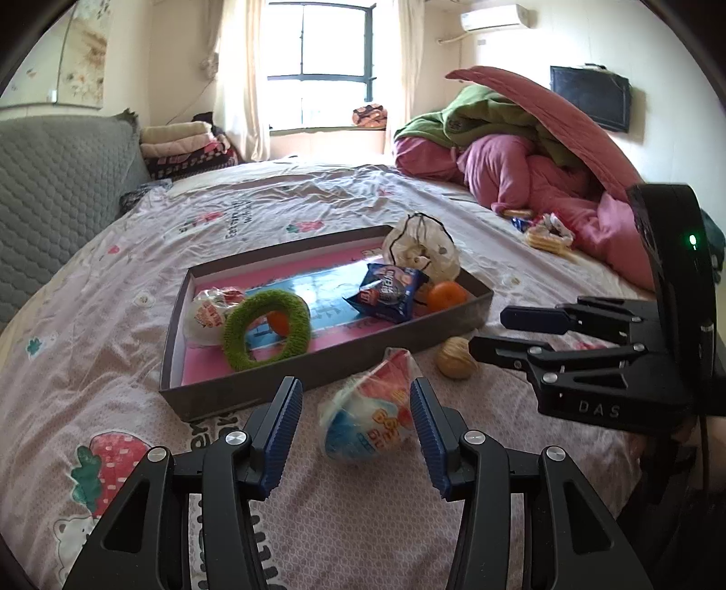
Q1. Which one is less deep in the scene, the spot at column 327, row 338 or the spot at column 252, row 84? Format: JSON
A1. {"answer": "spot at column 327, row 338"}

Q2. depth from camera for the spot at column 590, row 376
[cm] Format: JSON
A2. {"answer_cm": 9.0}

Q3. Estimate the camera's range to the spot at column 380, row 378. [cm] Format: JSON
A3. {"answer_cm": 15.8}

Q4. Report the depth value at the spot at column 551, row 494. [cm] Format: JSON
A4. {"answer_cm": 4.6}

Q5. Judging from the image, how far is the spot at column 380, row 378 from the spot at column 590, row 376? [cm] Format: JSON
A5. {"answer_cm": 11.3}

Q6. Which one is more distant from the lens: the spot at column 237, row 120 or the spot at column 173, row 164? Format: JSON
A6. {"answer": "spot at column 237, row 120"}

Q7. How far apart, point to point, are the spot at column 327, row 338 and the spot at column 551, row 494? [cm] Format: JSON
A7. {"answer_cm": 21.8}

